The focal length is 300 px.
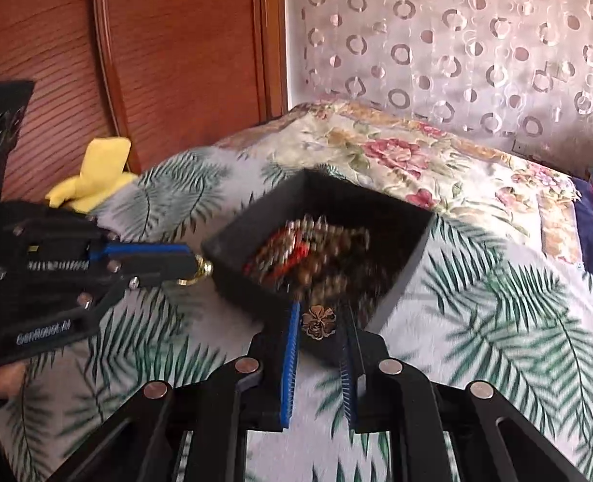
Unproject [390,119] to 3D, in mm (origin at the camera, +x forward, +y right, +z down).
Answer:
(1230, 424, -557)

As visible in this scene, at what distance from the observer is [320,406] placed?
16.5cm

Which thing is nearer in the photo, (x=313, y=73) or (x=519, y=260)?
(x=519, y=260)

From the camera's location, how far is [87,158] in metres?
0.499

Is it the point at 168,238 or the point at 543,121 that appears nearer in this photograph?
the point at 168,238

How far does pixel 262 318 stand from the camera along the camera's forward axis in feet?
0.678

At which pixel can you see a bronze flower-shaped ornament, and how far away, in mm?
[318,321], 122 mm

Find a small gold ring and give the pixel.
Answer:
(208, 268)

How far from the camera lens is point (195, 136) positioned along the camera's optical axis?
3.409 feet

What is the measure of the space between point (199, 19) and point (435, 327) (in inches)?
44.87

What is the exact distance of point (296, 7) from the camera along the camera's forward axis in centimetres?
168.1

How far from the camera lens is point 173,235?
0.975 feet

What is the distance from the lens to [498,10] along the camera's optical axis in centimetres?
101.3

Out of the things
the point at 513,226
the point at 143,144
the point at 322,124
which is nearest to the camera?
the point at 513,226

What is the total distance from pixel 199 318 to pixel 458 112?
1976 mm

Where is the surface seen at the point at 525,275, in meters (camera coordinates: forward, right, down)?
(0.218, 0.215, 0.034)

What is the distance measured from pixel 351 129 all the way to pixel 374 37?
1.013 m

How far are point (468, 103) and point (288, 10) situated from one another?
4.766 feet

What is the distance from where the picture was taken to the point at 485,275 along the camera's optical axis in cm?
22.7

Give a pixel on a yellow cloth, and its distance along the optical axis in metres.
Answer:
(95, 173), 0.531 metres
